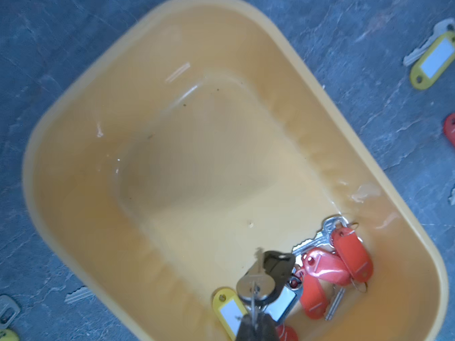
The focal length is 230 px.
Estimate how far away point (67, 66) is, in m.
0.173
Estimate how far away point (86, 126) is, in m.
0.133
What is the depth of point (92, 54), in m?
0.173
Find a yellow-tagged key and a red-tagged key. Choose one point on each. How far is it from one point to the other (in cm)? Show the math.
Yellow-tagged key: at (443, 52), depth ≈ 18.9 cm
Red-tagged key: at (323, 264), depth ≈ 19.4 cm
Difference across the image ≈ 19.5 cm
Depth difference = 19.4 − 18.9 = 0.5 cm
Straight-line distance = √(difference across the image² + depth difference²) = √(19.5² + 0.5²) = 19.5 cm
